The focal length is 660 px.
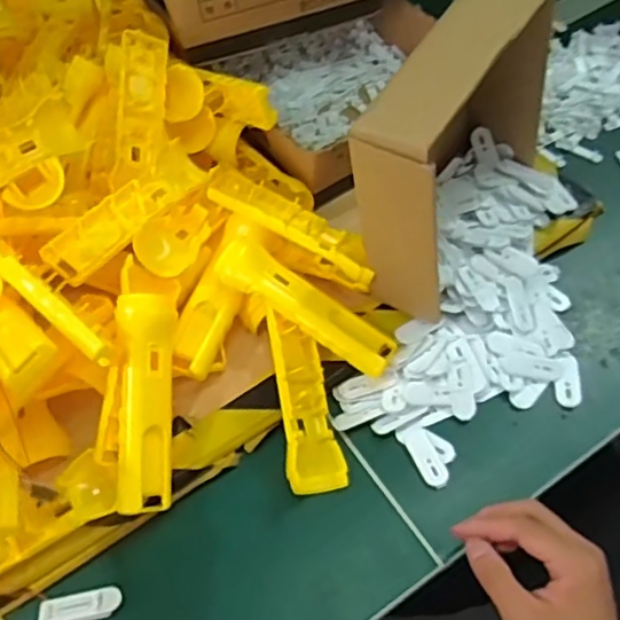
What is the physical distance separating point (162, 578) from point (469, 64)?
0.43 meters

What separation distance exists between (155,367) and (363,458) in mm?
180

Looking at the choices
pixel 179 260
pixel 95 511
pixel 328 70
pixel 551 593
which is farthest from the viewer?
pixel 328 70

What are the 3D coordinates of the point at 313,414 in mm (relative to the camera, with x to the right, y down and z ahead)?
(3, 85, 538)

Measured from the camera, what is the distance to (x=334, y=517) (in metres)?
0.51

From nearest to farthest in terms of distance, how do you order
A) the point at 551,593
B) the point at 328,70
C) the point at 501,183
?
the point at 551,593 < the point at 501,183 < the point at 328,70

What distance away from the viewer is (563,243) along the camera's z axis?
619mm

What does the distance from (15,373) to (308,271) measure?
0.868 feet

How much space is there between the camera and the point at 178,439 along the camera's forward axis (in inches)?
21.05

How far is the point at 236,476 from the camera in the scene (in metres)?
0.53

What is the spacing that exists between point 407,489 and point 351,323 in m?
0.14

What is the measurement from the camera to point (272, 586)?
0.49m

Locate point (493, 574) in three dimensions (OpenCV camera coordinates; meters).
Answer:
(0.119, 0.173, 0.435)

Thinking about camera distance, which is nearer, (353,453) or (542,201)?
(353,453)

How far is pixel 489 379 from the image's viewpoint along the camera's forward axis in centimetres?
55.2

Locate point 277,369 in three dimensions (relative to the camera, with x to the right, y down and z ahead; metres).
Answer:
(-0.026, 0.047, 0.528)

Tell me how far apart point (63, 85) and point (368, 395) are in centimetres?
41.9

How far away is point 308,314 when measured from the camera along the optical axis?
21.43 inches

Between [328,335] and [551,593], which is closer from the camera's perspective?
[551,593]

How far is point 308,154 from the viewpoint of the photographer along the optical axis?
60.4 cm

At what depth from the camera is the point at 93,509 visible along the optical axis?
0.50 metres

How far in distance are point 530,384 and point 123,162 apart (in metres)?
0.40
